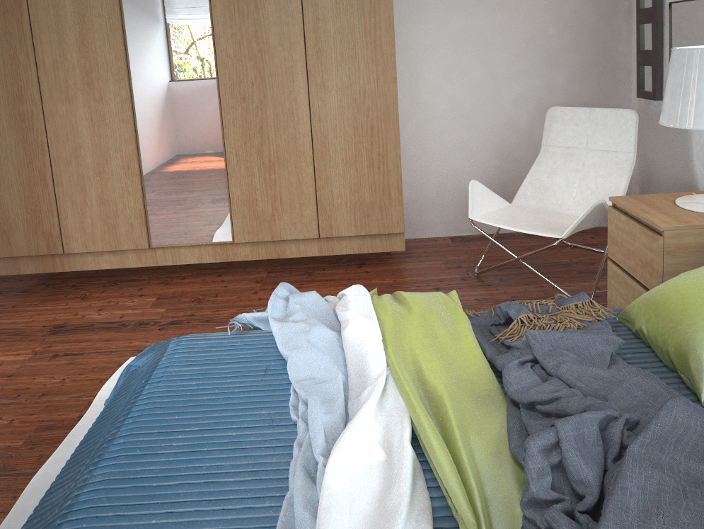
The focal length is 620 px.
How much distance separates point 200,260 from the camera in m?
3.28

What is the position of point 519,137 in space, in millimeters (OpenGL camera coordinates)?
(1004, 754, -3616)

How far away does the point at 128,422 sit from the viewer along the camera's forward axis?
164cm

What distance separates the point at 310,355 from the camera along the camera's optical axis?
1.72 m

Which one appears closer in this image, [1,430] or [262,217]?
[1,430]

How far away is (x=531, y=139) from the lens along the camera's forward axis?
11.9ft

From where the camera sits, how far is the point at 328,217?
3165 millimetres

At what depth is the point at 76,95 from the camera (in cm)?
295

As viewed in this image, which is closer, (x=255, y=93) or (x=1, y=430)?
(x=1, y=430)

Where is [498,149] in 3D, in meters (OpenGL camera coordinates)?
(0.88, 0.69, -3.64)

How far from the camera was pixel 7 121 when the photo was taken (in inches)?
118

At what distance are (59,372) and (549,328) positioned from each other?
6.15 feet

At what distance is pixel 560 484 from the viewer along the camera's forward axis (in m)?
1.12

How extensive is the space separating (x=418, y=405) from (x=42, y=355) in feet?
6.19

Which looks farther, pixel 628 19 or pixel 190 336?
pixel 628 19

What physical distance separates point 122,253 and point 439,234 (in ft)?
6.00

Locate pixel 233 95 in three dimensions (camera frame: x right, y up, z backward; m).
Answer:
(-0.58, 0.83, -2.95)

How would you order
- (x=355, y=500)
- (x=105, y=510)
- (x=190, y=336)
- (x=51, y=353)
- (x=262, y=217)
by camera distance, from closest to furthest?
(x=355, y=500), (x=105, y=510), (x=190, y=336), (x=51, y=353), (x=262, y=217)

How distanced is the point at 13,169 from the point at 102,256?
2.04 feet

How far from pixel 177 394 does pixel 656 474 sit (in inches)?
45.7

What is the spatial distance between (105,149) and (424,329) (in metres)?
2.05

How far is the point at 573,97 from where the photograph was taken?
3.54 meters

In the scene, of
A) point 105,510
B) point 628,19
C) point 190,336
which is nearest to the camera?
point 105,510
